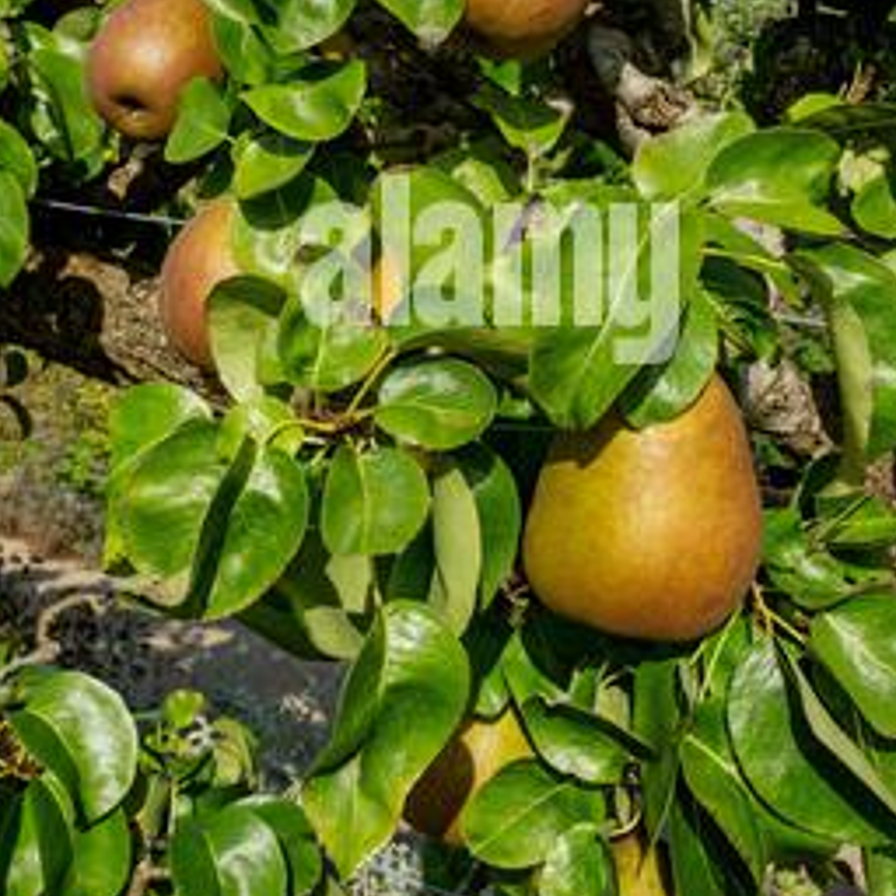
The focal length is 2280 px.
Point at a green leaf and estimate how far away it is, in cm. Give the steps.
Position in the image: (386, 729)
Opposite edges: (334, 862), (432, 614)
Apparent span = √((432 - 334)² + (862 - 614)²) = 267 px
Actual span ≈ 8.0 cm
Distance = focal length × actual span / apparent span = 2280 × 8.0 / 267 = 68.3 cm
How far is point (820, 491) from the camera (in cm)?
76.6
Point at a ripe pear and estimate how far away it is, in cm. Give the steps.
Position in the image: (649, 523)
Opposite edges: (547, 607), (747, 439)
Apparent span = √((747 - 547)² + (607 - 439)²) = 261 px
Actual span ≈ 7.9 cm
Distance = focal length × actual span / apparent span = 2280 × 7.9 / 261 = 69.0 cm
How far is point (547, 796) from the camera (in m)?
0.746
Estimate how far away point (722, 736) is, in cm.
72.7
